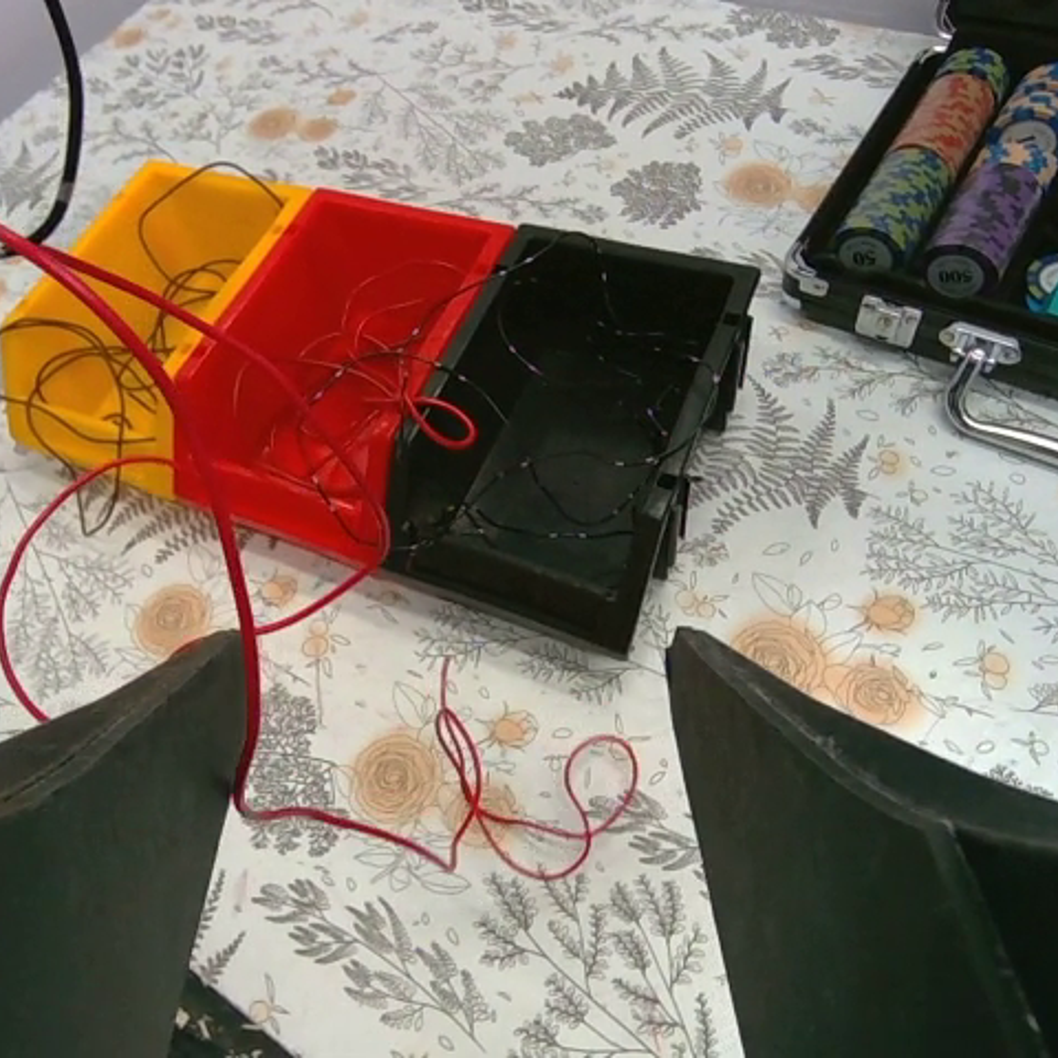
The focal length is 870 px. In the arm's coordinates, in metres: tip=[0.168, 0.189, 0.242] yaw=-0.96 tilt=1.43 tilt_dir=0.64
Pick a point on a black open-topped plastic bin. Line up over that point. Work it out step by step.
Black open-topped plastic bin: at (594, 358)
Spot straight below the gripper: (565, 889)
Error right in the picture ≈ 0.031 m
Error up in the picture ≈ 0.264 m
Picture right, in the arm's axes = (cos(yaw), sin(yaw)) = (cos(-0.96), sin(-0.96)) = (0.574, -0.819)
Picture up, in the arm's axes = (-sin(yaw), cos(yaw)) = (0.819, 0.574)
Move = error right × picture right + error up × picture up = 0.031 × (0.574, -0.819) + 0.264 × (0.819, 0.574) = (0.234, 0.126) m
Target = tip + move = (0.168, 0.189) + (0.234, 0.126) = (0.402, 0.315) m
Length of the move = √(0.234² + 0.126²) = 0.266 m
Lined up already (within 0.02 m)? 0.266 ≥ 0.02, so no
